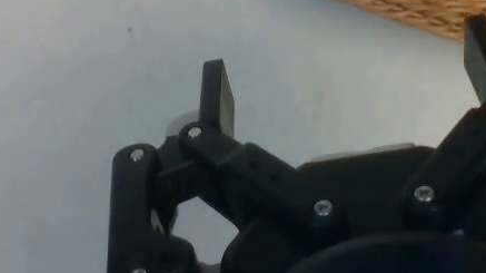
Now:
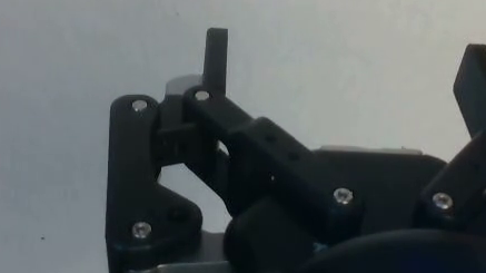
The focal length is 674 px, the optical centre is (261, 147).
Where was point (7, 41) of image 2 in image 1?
[10, 248]
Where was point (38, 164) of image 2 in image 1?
out of view
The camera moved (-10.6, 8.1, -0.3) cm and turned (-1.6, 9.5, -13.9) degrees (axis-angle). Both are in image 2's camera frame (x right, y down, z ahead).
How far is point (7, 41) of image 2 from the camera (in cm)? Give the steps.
Match in image 1: (10, 248)
Lens distortion: small
Corrected for the turn = (10, 248) rotated by (1.6, -9.5, 13.9) degrees = (-142, 154)
Disparity in x = -142 - 7 = -149 px
Pixels from centre = -142 - 261 = -403 px
Depth = (focal length · move right - pixels from centre · move ahead) / disparity = (674 · (-10.6) - (-403) · (-0.3)) / (-149) = (-7144.4 - 120.9) / (-149) = -7265.3 / (-149) = 48.8 cm
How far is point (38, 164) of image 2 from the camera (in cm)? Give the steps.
Match in image 1: out of view, so can't triangulate
Estimated depth ≈ 55.3 cm
